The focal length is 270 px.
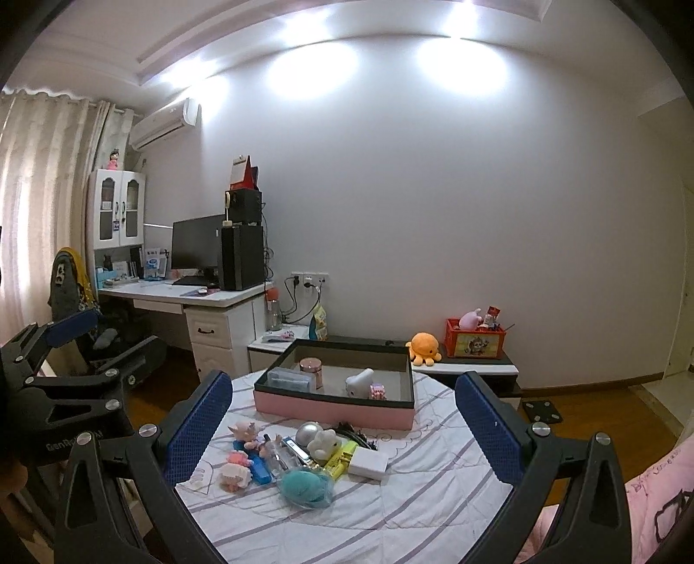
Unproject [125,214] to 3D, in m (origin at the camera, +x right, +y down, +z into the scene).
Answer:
(-1.944, -0.751, 1.736)

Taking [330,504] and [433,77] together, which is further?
[433,77]

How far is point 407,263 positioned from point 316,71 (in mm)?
1501

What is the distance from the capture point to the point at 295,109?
57.86 inches

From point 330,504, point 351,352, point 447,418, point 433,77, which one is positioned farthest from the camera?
point 433,77

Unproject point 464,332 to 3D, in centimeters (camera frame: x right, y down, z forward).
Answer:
(65.6, 18.4, 131.8)

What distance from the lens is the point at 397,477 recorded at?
0.301m

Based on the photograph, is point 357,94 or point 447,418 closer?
point 447,418

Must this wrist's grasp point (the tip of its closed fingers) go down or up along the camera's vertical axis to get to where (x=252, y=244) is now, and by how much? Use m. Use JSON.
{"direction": "up", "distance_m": 0.348}

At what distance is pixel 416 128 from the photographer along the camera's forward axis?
1.342 m

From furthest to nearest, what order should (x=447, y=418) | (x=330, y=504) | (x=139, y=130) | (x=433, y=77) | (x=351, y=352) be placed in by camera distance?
1. (x=139, y=130)
2. (x=433, y=77)
3. (x=351, y=352)
4. (x=447, y=418)
5. (x=330, y=504)

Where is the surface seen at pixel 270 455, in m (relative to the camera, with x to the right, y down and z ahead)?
(-0.097, 0.216, 0.311)

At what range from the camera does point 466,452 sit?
0.330 metres

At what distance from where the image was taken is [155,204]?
1893 millimetres

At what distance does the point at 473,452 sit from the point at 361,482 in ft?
0.594

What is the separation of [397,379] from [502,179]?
1423 mm

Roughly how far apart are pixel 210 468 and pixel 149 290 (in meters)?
1.650

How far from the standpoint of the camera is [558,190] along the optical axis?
1.196 metres

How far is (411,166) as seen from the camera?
4.607 ft

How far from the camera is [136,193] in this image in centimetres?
182.4

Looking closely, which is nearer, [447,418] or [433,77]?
[447,418]

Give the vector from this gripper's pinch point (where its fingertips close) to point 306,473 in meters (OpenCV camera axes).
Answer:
(-0.044, 0.181, 0.147)

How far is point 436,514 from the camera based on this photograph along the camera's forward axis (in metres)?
0.227

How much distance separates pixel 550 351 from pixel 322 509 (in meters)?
1.874

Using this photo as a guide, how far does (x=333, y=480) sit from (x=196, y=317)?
126.1cm

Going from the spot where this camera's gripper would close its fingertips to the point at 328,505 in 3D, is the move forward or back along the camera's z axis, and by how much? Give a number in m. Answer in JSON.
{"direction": "forward", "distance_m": 0.126}

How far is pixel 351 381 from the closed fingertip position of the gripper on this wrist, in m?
0.380
